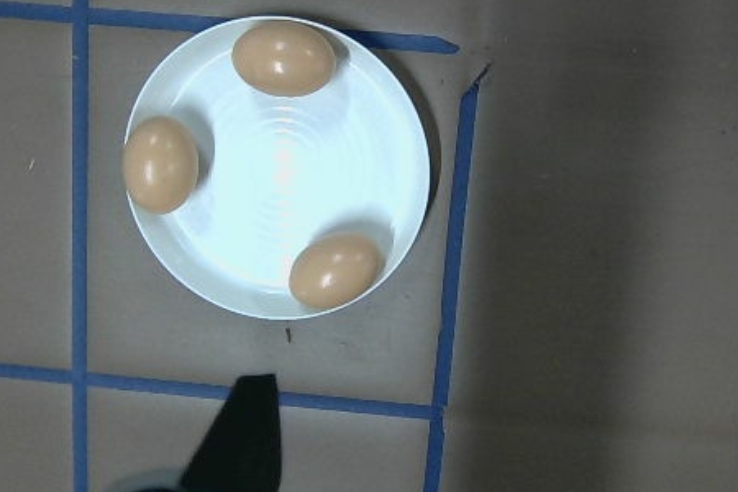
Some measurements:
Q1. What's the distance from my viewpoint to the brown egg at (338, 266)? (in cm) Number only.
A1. 43.7

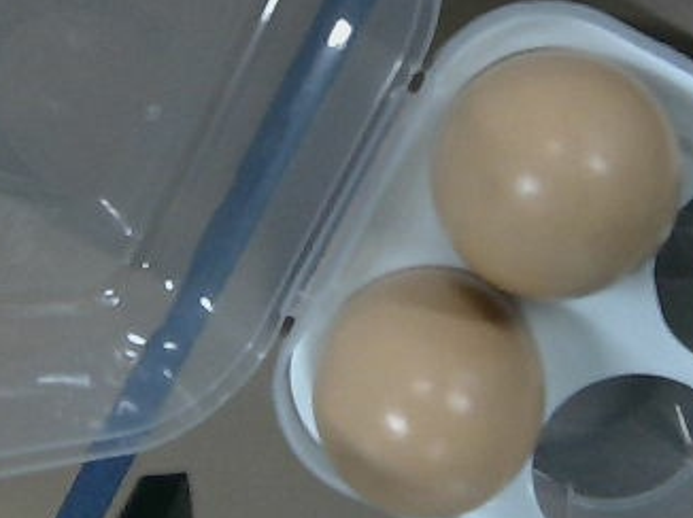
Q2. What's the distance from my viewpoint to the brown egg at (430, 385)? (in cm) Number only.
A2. 16.1

